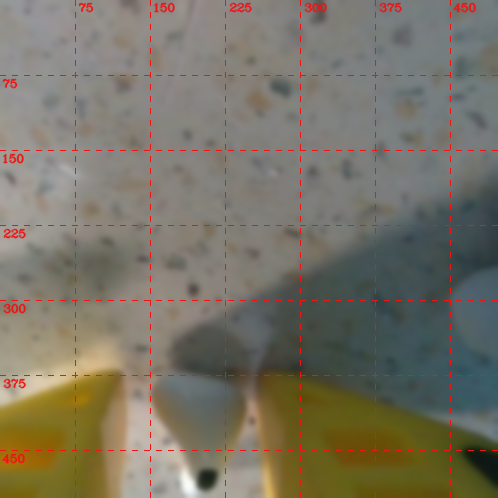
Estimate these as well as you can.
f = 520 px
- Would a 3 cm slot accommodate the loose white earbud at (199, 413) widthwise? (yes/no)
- Yes
